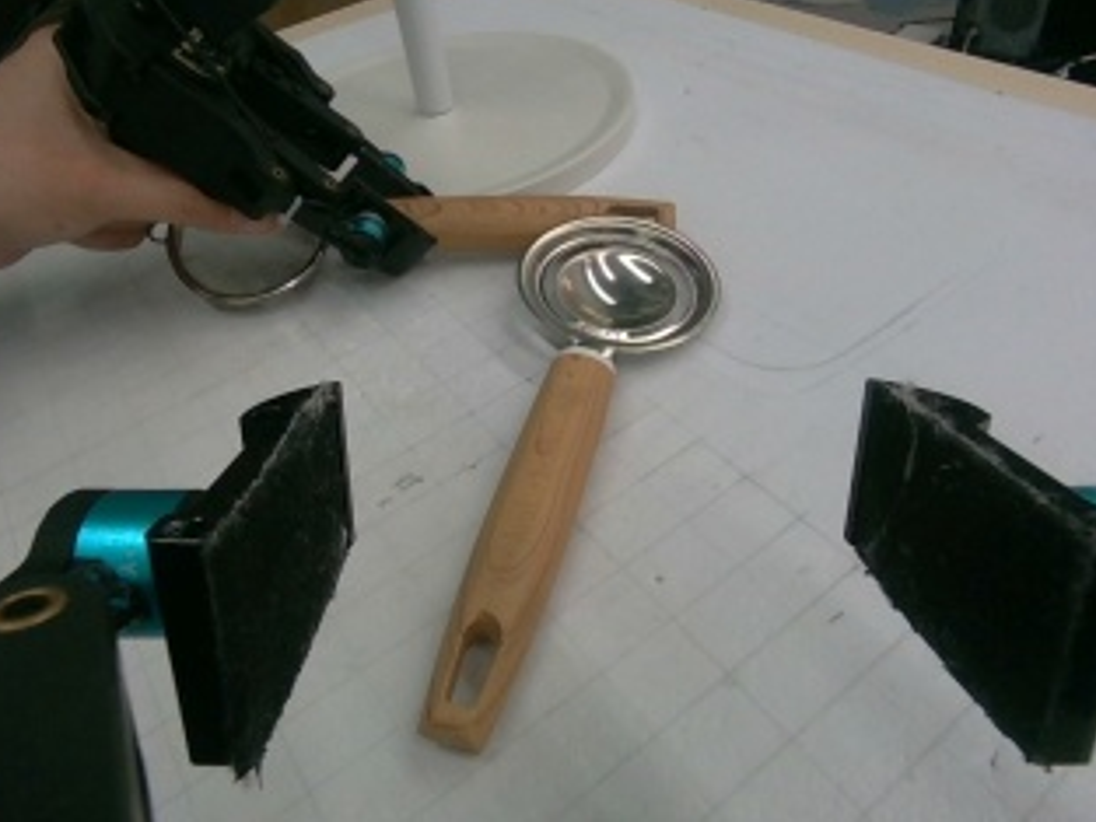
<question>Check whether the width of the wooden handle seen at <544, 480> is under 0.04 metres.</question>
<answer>Yep.</answer>
